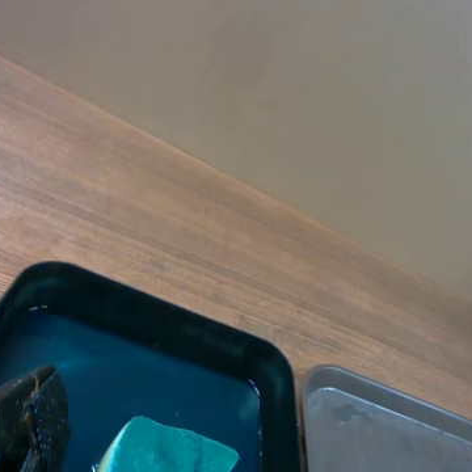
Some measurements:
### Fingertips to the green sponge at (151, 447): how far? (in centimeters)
15.2

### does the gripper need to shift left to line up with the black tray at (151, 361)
yes

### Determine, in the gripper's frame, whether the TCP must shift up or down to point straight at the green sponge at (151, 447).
down

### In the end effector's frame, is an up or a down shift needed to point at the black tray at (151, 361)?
down

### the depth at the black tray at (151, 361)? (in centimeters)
29.3

